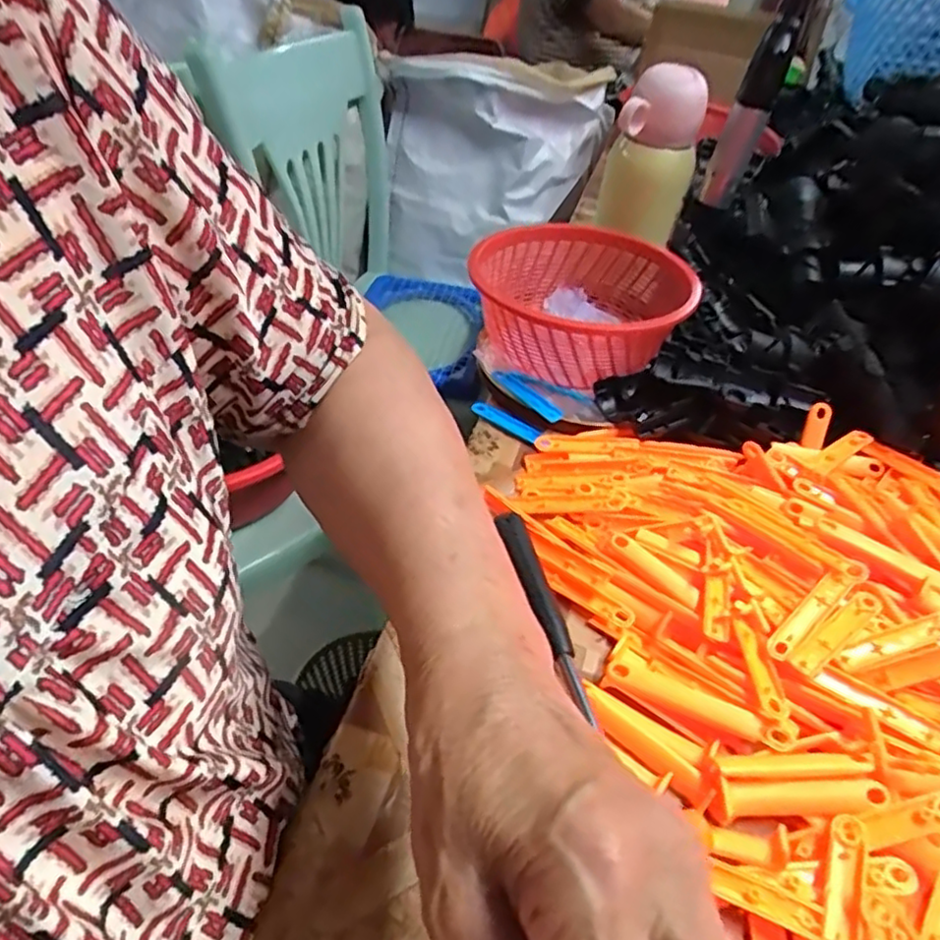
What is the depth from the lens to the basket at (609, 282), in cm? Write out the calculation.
Edge pixels: (475, 287), (702, 287)
Physical span across the view ≈ 19.1 cm
Span in pixels = 702 − 475 = 227 px
Focal length ≈ 670 px
Distance from the camera = focal length × physical span ÷ span in pixels = 670 × 19.1 ÷ 227 = 56.4 cm
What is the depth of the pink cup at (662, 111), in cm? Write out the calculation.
Edge pixels: (622, 108), (707, 108)
Physical span across the view ≈ 7.2 cm
Span in pixels = 707 − 622 = 85 px
Distance from the camera = focal length × physical span ÷ span in pixels = 670 × 7.2 ÷ 85 = 56.8 cm
